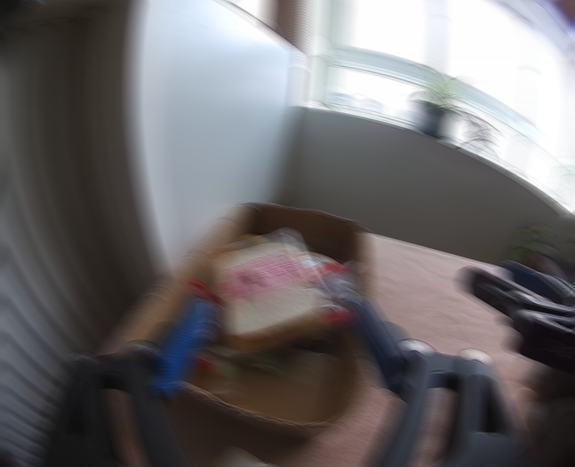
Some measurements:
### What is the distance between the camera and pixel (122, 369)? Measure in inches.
2.0in

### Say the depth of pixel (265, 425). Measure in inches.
4.0in

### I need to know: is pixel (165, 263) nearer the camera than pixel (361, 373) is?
nope

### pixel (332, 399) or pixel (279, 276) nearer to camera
pixel (332, 399)

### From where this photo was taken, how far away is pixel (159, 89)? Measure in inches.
7.2in

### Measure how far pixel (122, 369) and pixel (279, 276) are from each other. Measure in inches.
6.2in

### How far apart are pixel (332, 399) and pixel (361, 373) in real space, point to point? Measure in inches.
1.8in

